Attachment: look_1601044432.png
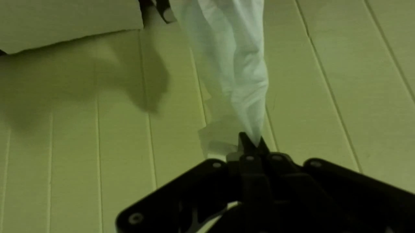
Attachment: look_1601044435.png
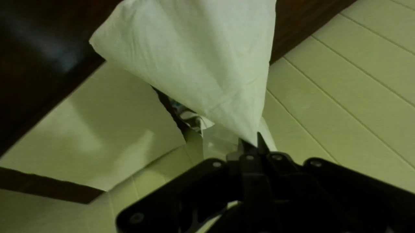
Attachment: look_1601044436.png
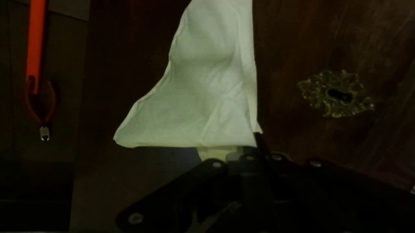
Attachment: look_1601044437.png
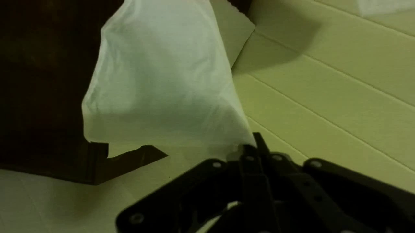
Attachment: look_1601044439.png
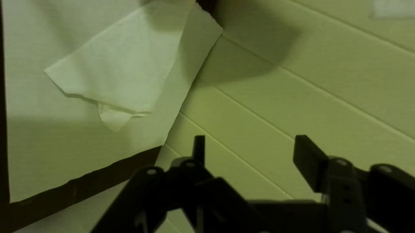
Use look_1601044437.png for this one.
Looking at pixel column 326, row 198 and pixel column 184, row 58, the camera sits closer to pixel column 326, row 198.
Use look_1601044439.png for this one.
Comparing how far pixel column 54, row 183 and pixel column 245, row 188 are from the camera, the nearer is pixel column 54, row 183.
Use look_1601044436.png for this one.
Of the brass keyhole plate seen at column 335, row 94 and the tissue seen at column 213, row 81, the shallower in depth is the tissue.
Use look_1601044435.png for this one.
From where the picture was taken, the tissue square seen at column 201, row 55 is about 15.2 cm away.
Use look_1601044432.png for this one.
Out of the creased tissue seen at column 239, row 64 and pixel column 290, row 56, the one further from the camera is pixel column 290, row 56.
